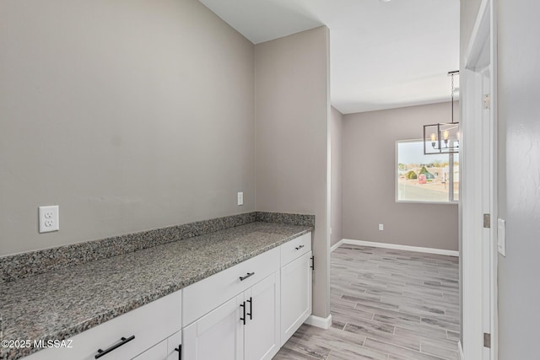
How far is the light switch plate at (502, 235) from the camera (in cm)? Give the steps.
Opposite edges: (501, 218), (501, 255)
True span: about 12.9 cm
Apparent span = 255 - 218 = 37 px
Focal length: about 280 px
Distance = focal length * true span / apparent span = 280 * 12.9 / 37 = 97.6 cm
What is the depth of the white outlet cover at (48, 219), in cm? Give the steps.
Opposite edges: (48, 205), (48, 232)
True span: about 12.4 cm
Apparent span = 232 - 205 = 27 px
Distance = focal length * true span / apparent span = 280 * 12.4 / 27 = 128.6 cm
